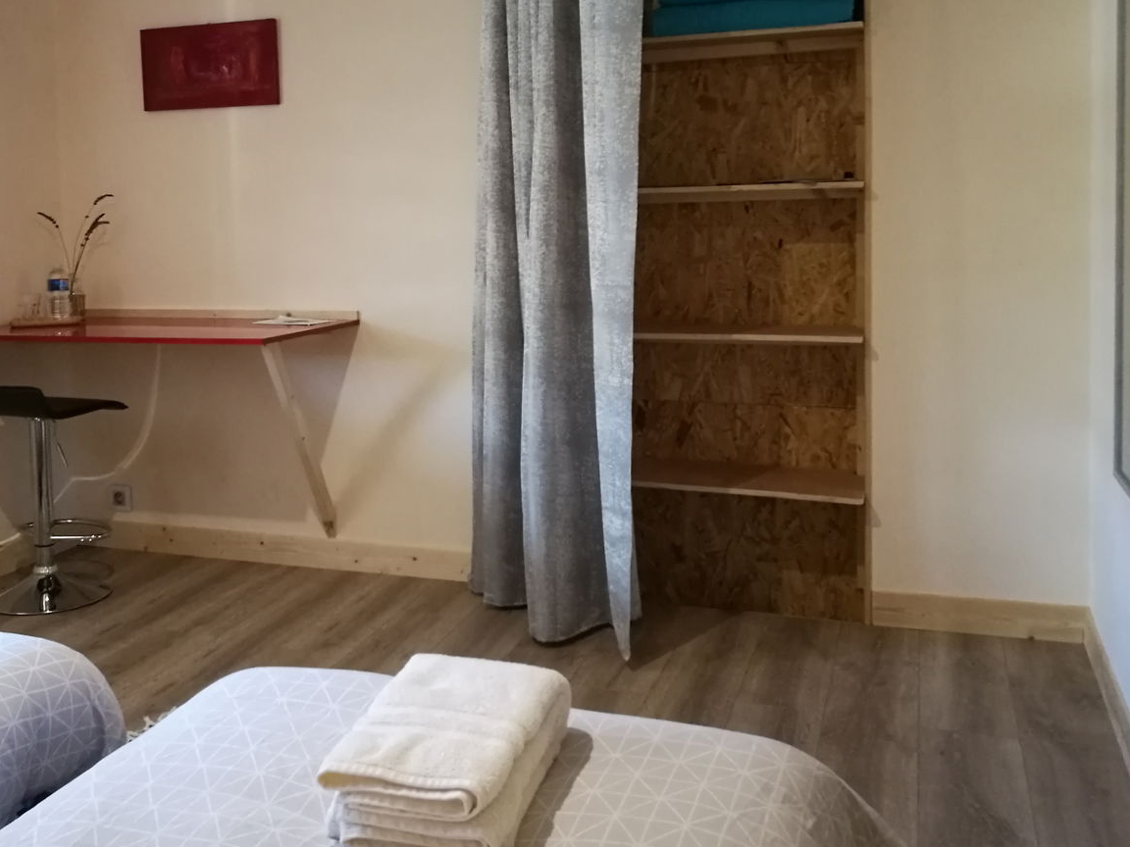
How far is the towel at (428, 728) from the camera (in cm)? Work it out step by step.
Opposite edges: (318, 781), (568, 682)
True size ≈ 31.0 cm
Size in the image = √((568 − 318)² + (781 − 682)²) = 269 px
Focal length ≈ 1220 px
Distance = focal length × true size ÷ size in the image = 1220 × 31.0 ÷ 269 = 140.6 cm
